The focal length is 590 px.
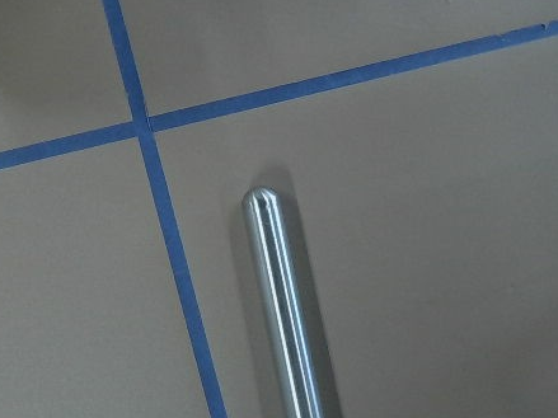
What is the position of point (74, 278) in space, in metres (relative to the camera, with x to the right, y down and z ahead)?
(-0.124, 0.042, 0.363)

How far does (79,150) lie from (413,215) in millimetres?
211

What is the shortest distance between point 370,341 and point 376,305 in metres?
0.023

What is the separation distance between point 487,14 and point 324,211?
0.163 meters

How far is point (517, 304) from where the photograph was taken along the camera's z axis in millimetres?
389

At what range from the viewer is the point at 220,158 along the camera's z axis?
36.4 centimetres

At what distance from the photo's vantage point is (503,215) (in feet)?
1.257

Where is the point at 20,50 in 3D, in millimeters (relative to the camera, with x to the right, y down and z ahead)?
(-153, -94, 348)

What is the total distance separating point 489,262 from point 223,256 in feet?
0.567

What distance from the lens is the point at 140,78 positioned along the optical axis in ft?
1.167

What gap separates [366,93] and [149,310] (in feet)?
0.627

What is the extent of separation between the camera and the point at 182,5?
0.354 m

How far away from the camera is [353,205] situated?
37.4cm

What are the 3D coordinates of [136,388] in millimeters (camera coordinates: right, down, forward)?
(-88, 110, 372)

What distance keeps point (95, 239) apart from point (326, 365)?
0.537ft

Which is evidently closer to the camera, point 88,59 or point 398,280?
point 88,59

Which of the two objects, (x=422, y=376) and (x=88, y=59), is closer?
(x=88, y=59)

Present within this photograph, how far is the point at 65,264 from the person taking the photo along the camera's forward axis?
362 millimetres

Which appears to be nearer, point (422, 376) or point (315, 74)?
point (315, 74)

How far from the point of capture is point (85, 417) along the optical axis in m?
0.371

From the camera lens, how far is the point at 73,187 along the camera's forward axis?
35.8 cm
